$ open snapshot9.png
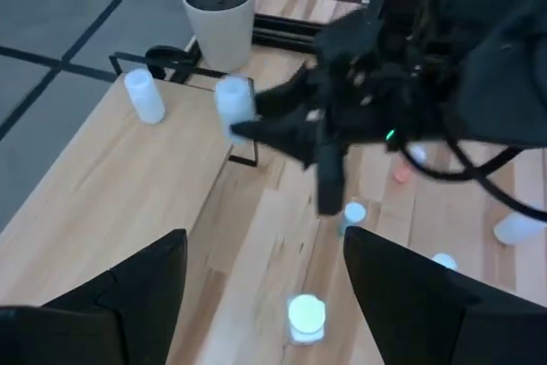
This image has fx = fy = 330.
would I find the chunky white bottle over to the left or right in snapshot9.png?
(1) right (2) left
2
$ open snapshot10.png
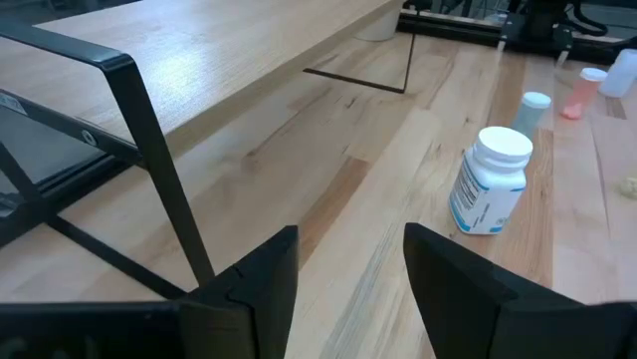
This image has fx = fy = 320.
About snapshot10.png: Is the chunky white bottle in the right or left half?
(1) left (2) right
2
